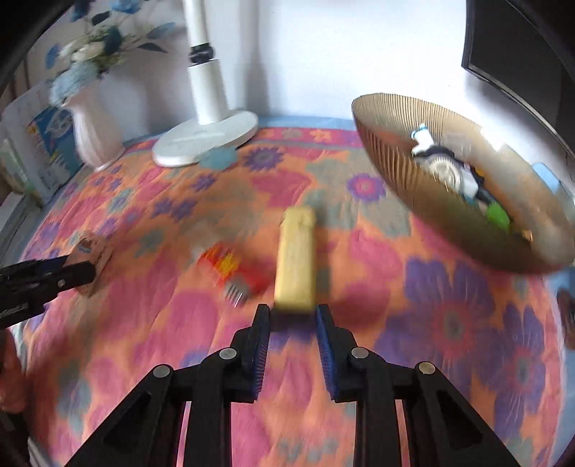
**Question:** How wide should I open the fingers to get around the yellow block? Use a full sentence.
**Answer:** The width across the yellow block works out to 0.024m.

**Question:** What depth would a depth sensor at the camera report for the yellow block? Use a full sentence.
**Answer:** In this image, the depth of the yellow block is roughly 0.136m.

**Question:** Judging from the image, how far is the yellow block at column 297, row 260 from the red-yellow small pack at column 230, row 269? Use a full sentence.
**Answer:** A string stretched from the yellow block to the red-yellow small pack would measure 0.042m.

